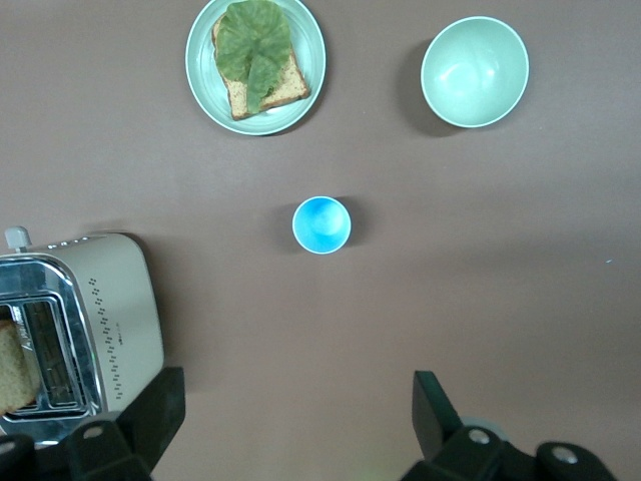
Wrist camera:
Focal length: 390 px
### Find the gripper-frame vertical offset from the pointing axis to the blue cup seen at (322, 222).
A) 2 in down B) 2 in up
B)

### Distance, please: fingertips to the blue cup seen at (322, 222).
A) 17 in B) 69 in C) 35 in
A)

